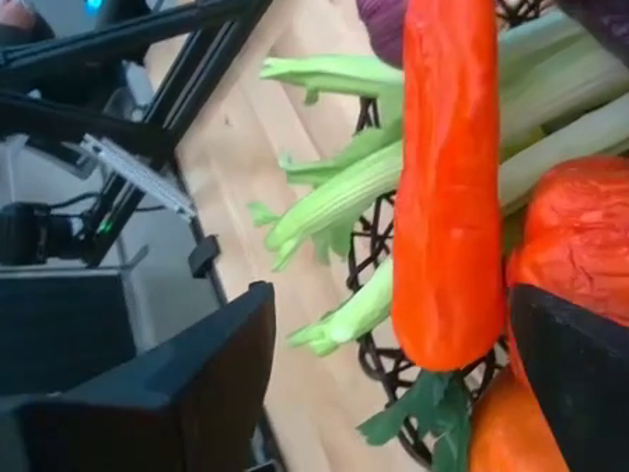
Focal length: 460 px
Looking at this photo's reflection in a mirror, which side of the picture is the red-orange carrot at pixel (444, 178) on, left or right?
=> Left
Keeping the red-orange carrot at pixel (444, 178) visible while masking the green leek stalks at pixel (334, 206), from which side of the image should a card slide in: right or left?
=> Left
